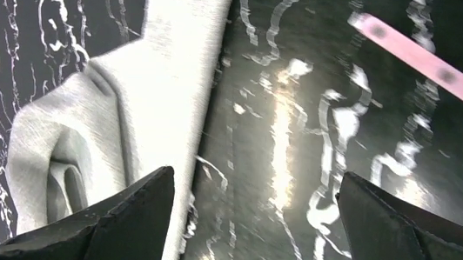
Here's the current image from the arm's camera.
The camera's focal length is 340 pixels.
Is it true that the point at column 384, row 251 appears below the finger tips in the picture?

yes

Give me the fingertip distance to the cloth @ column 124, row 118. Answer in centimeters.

about 20.2 centimeters

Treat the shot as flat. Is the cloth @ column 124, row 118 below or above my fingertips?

above

